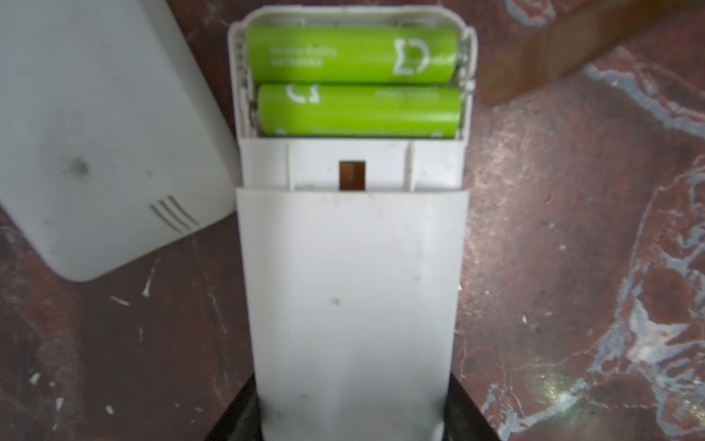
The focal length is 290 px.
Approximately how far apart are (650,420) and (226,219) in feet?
0.51

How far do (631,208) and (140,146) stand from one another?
124mm

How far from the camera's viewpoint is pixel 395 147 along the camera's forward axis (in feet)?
0.20

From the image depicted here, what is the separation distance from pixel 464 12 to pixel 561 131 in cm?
3.7

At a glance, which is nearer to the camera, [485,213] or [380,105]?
[380,105]

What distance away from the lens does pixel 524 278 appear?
0.09 meters

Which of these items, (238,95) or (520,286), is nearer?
(238,95)

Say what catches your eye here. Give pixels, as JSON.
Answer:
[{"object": "white remote control", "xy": [351, 302]}]

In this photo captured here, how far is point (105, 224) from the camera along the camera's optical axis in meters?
0.07

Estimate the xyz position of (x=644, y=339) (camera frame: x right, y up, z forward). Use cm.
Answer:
(9.3, -3.5, 9.0)

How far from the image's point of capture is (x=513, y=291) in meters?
0.09

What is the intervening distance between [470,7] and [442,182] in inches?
1.58

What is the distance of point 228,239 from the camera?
0.277 feet

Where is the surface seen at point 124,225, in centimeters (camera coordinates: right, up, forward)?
(-5.2, -0.1, 6.7)

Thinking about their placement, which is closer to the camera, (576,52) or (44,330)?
(576,52)

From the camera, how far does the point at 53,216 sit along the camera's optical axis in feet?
0.22

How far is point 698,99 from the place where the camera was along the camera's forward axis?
0.07 m

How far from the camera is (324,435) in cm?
7.8
